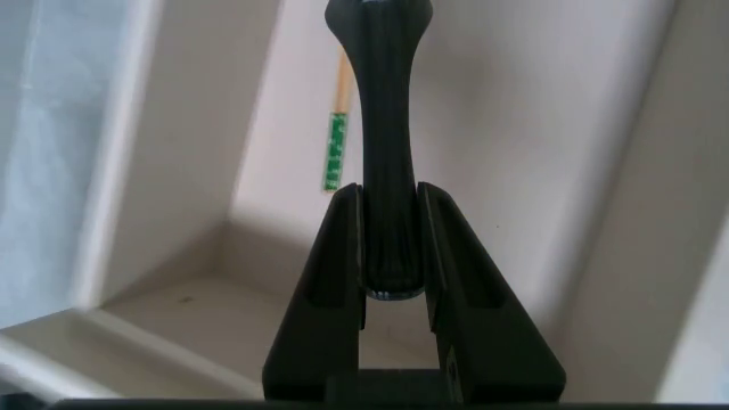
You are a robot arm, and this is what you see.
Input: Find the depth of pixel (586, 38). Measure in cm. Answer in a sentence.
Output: I'd say 30.1cm.
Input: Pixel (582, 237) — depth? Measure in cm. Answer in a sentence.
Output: Its depth is about 31.1cm.
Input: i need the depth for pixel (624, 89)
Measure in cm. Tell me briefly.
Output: 29.5cm or so.
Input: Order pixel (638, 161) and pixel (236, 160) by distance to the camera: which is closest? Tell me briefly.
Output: Pixel (638, 161), it seems.
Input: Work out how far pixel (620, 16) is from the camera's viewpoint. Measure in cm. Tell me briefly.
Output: Maybe 29.3cm.
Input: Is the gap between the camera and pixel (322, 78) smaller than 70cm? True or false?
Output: true
